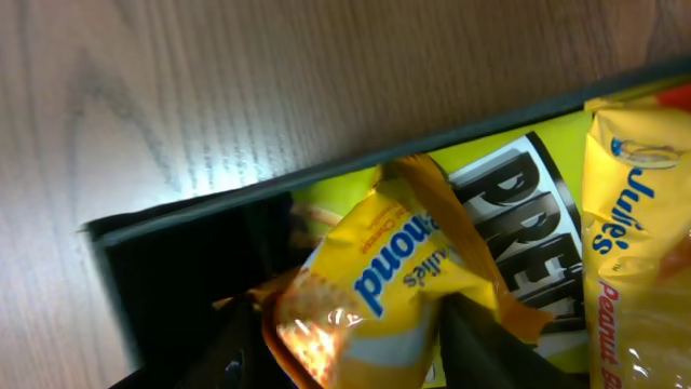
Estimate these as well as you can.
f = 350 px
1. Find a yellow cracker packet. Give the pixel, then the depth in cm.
(x=367, y=275), 8.2 centimetres
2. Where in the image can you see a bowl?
not found
